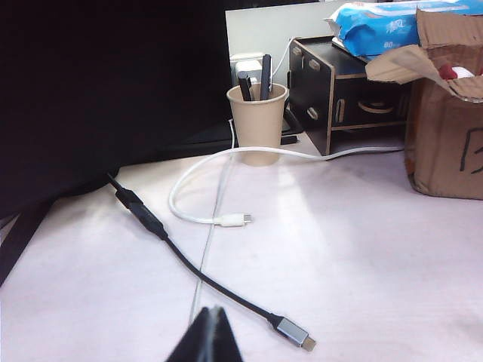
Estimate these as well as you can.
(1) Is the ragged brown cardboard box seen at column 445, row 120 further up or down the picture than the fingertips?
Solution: In the picture, the ragged brown cardboard box seen at column 445, row 120 appears further up.
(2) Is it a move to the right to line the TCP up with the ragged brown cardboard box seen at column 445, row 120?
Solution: yes
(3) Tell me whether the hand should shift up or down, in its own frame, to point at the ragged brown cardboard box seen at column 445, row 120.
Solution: Move down.
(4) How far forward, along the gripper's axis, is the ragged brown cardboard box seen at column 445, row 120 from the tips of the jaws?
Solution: Estimated 25.2 cm.
